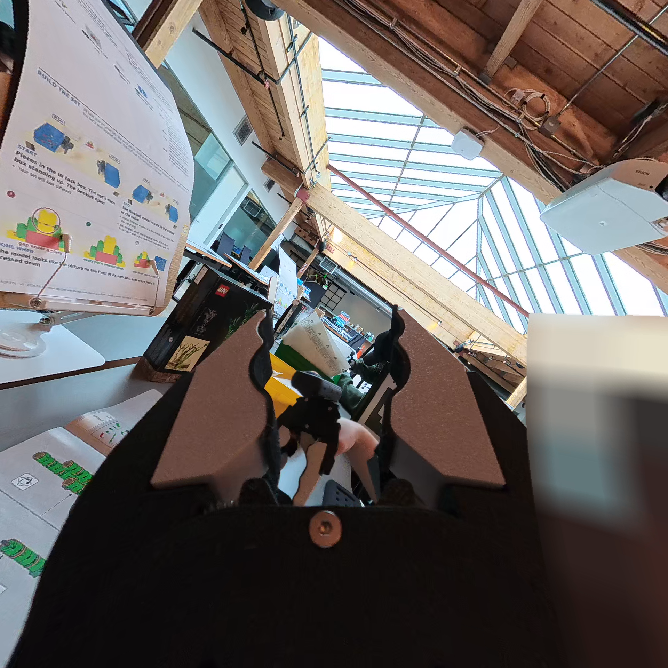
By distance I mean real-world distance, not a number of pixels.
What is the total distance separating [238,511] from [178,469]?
0.021m

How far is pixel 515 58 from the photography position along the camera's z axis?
7.127ft

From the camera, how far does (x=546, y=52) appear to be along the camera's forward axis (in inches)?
79.22

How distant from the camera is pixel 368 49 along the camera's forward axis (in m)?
2.216

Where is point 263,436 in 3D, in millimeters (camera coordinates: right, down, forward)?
(-18, 26, 71)

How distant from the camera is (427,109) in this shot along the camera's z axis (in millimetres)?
2348

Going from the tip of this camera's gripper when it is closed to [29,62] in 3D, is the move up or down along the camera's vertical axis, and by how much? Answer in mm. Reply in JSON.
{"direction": "up", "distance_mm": 252}

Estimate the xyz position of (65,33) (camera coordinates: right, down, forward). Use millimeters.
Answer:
(-293, -328, 306)

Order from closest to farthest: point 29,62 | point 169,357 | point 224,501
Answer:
point 224,501 → point 29,62 → point 169,357

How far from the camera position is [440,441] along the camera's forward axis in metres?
0.069

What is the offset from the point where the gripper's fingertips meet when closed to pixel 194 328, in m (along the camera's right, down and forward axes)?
(-0.290, 0.004, 0.433)

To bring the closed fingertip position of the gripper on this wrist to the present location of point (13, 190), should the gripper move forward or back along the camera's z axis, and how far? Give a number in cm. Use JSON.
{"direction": "forward", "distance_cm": 14.0}

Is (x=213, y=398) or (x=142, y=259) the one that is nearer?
(x=213, y=398)

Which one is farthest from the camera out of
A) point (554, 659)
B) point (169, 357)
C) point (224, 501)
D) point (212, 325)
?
point (212, 325)

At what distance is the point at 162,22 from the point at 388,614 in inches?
145.41

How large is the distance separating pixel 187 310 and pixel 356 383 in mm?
1079

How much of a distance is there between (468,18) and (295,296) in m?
2.512

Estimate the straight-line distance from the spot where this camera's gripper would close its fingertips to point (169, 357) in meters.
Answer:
0.546

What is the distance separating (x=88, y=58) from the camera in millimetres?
332

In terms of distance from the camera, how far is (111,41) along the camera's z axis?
0.380m

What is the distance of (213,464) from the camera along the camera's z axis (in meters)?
0.065

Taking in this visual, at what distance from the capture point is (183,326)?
0.570m

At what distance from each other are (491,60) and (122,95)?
2709 mm

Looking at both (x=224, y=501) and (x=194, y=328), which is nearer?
(x=224, y=501)

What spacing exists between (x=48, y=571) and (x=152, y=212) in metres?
0.553

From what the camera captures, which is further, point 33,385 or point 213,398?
point 33,385

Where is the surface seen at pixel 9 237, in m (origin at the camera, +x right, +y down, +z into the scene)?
(-0.347, -0.103, 0.300)
